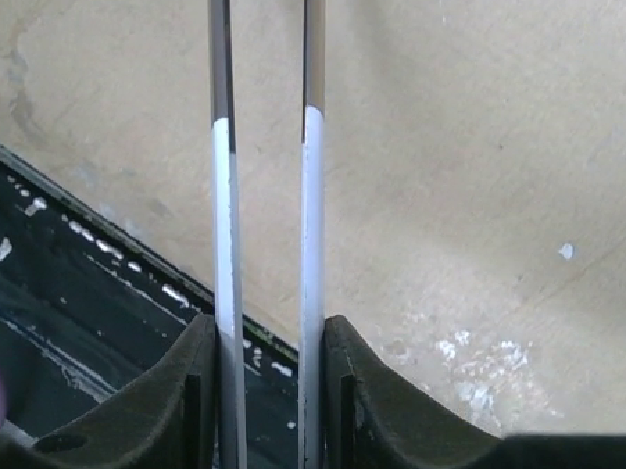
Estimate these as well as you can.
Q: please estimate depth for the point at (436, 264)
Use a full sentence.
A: The camera's distance to the point at (436, 264) comes out to 236 mm.
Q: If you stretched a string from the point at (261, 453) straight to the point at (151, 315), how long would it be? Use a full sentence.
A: A straight line from the point at (261, 453) to the point at (151, 315) would be 79 mm long.
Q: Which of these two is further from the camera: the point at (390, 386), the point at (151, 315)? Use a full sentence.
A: Of the pair the point at (390, 386) and the point at (151, 315), the one farther out is the point at (151, 315).
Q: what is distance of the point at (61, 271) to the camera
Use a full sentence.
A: The point at (61, 271) has a depth from the camera of 263 mm.
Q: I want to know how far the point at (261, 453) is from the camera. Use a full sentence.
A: Measured from the camera, the point at (261, 453) is 263 mm away.
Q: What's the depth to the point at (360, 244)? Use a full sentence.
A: The point at (360, 244) sits 240 mm from the camera.
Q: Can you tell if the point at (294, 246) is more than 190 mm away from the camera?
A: yes
